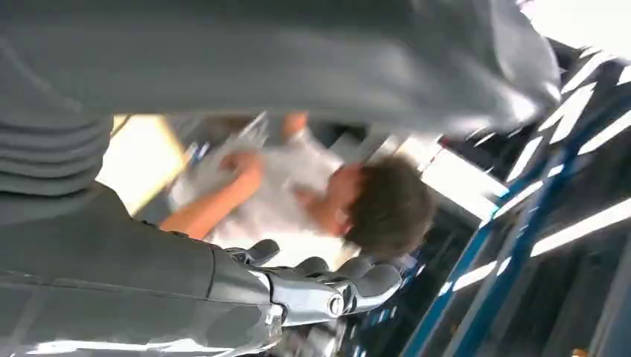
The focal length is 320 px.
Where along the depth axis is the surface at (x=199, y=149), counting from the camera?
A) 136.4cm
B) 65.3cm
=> B)
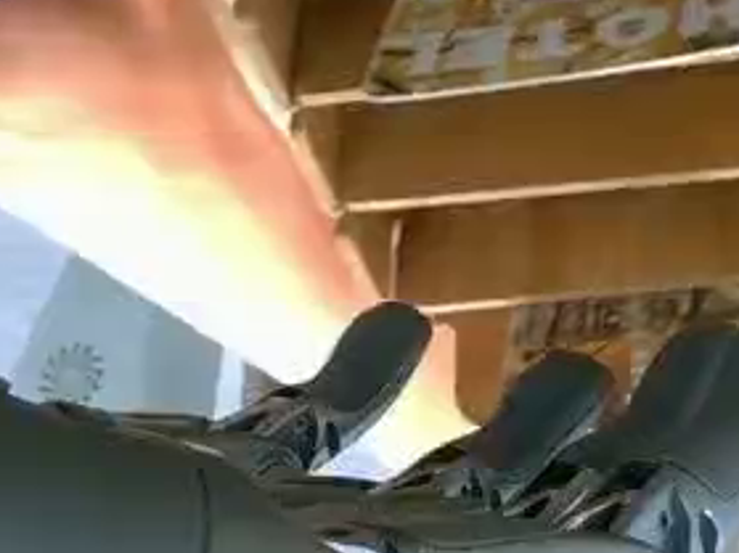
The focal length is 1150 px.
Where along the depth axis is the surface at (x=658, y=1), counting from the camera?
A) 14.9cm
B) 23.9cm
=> A)
